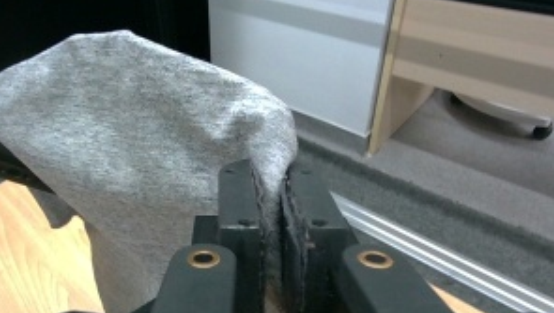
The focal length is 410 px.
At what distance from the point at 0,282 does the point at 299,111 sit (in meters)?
1.350

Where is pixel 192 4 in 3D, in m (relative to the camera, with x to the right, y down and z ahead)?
(-0.289, -0.517, 1.374)

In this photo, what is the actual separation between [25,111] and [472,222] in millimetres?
1337

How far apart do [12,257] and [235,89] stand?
1.438 ft

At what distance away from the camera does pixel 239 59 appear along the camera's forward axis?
66.89 inches

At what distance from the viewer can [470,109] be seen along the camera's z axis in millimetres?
1790

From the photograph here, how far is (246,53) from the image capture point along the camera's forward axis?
5.442 feet

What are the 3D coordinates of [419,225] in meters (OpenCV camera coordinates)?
(0.419, 0.208, 1.259)

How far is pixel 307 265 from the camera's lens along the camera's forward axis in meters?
0.077

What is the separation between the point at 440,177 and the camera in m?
1.438

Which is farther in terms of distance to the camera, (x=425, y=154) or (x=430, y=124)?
(x=430, y=124)

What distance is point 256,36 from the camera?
5.207 feet

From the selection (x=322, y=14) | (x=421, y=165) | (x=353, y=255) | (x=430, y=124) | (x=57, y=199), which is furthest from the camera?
(x=430, y=124)

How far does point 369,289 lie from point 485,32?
1.268 metres

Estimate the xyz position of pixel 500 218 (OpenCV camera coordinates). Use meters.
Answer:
(0.659, 0.186, 1.286)

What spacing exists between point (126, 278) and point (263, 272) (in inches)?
4.40

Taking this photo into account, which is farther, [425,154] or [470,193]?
[425,154]

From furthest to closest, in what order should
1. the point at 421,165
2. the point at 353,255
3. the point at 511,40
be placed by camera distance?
the point at 421,165
the point at 511,40
the point at 353,255

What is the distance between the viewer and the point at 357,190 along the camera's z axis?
138.6 cm

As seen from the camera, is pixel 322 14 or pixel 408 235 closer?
pixel 408 235

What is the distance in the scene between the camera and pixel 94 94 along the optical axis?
0.118 meters

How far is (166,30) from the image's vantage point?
1425 mm

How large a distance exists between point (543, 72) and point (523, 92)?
71mm
